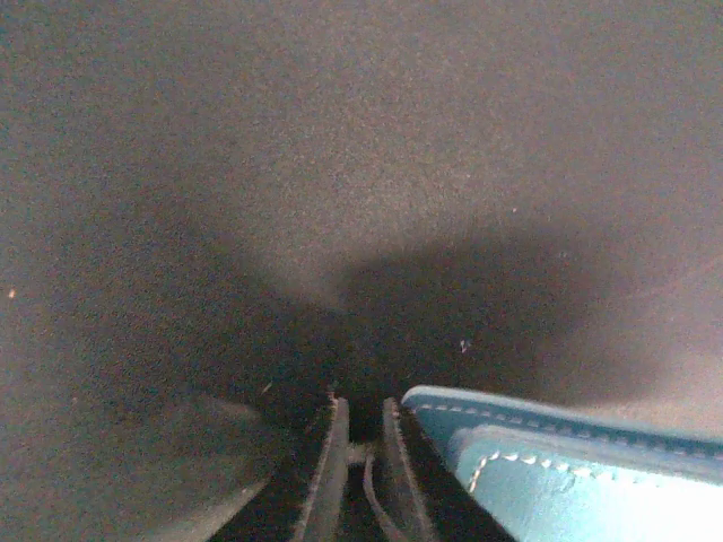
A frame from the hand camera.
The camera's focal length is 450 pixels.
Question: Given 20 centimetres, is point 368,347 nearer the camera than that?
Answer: yes

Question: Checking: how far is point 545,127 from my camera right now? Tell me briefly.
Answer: 10.5 centimetres.

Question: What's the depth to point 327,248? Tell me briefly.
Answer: It's about 9.0 centimetres away.

